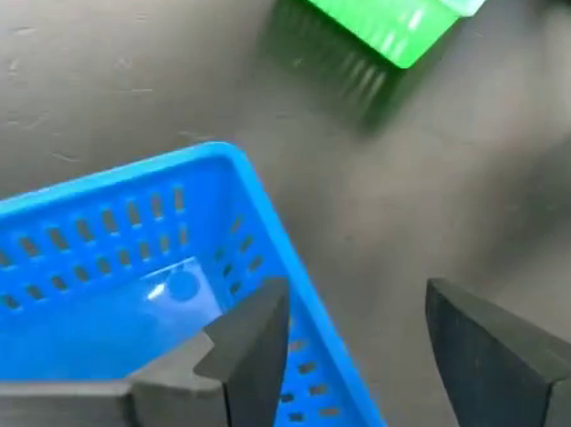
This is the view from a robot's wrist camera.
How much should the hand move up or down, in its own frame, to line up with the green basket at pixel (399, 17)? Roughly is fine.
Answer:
8 centimetres up
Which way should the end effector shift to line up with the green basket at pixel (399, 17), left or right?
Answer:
right
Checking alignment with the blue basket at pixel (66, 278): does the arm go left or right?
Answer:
left
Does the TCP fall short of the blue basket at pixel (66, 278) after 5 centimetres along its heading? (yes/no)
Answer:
no
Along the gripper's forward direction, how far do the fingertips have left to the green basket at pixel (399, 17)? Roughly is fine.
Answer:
14 centimetres
